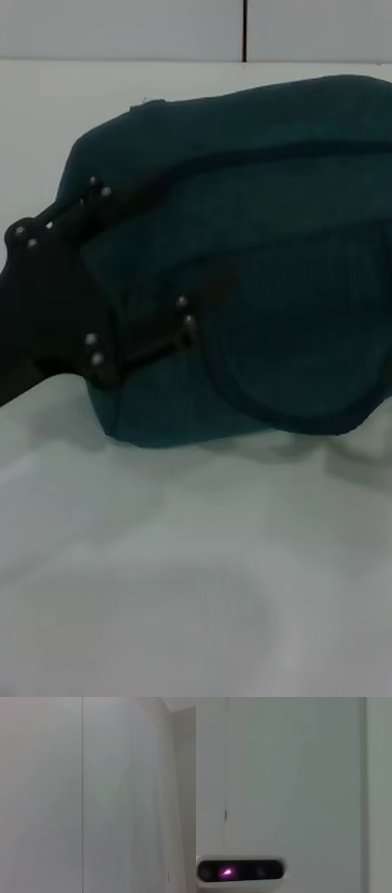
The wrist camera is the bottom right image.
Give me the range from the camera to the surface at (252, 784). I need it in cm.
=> 142
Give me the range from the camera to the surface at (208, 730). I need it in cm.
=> 142
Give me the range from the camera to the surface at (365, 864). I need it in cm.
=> 141
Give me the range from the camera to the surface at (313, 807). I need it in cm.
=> 142
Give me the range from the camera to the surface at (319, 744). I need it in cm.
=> 144
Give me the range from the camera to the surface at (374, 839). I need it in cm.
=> 137
